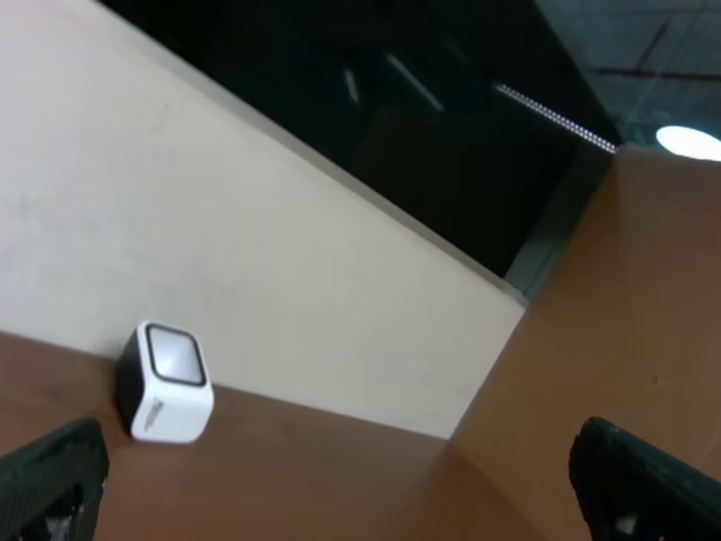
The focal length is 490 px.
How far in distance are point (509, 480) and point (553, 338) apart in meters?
0.301

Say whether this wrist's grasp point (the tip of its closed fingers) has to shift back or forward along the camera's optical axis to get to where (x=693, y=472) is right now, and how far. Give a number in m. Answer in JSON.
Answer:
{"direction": "back", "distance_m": 0.022}

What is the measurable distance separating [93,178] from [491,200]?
73.4 cm

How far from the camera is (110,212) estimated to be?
22.25 inches

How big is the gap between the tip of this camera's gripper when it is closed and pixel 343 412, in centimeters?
84.8

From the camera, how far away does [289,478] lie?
1.981 feet

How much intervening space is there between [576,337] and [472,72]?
0.548m

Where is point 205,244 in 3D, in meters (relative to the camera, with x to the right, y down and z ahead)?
(-0.209, -0.035, 0.645)

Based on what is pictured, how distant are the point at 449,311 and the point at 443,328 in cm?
3.6

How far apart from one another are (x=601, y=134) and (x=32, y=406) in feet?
3.858

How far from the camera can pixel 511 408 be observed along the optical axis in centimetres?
104.5

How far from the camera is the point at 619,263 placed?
967 mm

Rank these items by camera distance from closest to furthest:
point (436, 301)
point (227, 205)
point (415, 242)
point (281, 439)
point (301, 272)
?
point (227, 205) → point (281, 439) → point (301, 272) → point (415, 242) → point (436, 301)

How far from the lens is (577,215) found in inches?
44.93

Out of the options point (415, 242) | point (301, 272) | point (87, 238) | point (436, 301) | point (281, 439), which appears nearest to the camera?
point (87, 238)

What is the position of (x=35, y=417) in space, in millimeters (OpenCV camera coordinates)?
(-311, 140, 448)

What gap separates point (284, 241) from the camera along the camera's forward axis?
0.710 m

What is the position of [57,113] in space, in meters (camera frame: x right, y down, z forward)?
(-0.322, -0.167, 0.500)

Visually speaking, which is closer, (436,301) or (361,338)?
(361,338)

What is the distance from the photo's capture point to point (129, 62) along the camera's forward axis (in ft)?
1.707

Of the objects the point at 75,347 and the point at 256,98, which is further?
the point at 256,98

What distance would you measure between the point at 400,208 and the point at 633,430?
559 millimetres

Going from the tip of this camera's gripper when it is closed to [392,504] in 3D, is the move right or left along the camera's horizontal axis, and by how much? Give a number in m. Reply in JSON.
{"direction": "right", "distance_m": 0.051}

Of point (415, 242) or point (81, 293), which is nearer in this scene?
point (81, 293)

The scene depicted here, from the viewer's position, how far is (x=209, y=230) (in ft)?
2.100

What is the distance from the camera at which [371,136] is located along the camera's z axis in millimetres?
795

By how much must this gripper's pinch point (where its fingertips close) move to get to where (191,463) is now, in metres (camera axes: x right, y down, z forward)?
(-0.179, 0.177, 0.427)
